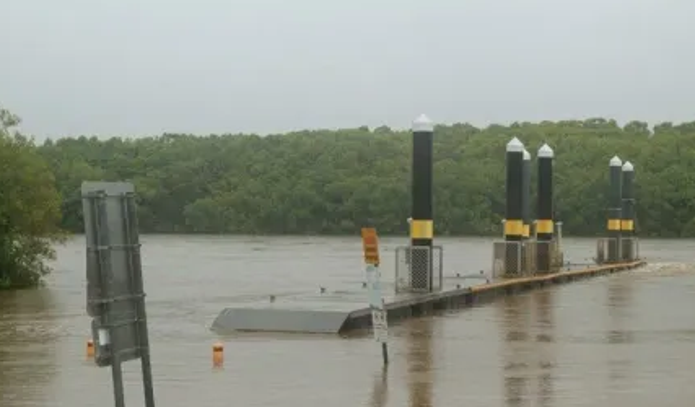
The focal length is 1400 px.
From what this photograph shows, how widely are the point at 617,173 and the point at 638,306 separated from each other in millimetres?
19864

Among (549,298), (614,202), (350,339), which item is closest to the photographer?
(350,339)

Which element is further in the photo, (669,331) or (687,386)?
(669,331)

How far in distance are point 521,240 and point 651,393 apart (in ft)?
67.3

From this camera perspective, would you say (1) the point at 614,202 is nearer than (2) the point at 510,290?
No

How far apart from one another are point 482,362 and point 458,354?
1001mm

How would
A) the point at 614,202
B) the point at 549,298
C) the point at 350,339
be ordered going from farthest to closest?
the point at 614,202 > the point at 549,298 > the point at 350,339

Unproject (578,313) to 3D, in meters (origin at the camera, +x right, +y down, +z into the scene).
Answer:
(4.02, 1.91, 24.11)

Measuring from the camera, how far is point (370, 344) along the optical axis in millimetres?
18046

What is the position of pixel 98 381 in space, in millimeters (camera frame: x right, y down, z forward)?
(-2565, 1838, 14480)

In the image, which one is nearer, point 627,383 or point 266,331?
point 627,383

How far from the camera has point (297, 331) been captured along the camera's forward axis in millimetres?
19674

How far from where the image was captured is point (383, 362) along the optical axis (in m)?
16.0

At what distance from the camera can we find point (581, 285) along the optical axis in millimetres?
33420

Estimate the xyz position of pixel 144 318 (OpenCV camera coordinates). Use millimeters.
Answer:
(-1773, 1002, 12249)

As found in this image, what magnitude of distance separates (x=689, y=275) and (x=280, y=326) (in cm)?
2157

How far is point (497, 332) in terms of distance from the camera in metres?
20.0

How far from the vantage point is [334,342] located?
18.3 m

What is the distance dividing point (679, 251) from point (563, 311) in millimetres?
42745

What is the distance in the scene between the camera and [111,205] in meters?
11.8

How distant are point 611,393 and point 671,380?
1.26m

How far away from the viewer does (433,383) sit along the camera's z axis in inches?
556

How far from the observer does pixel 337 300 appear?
22877 mm
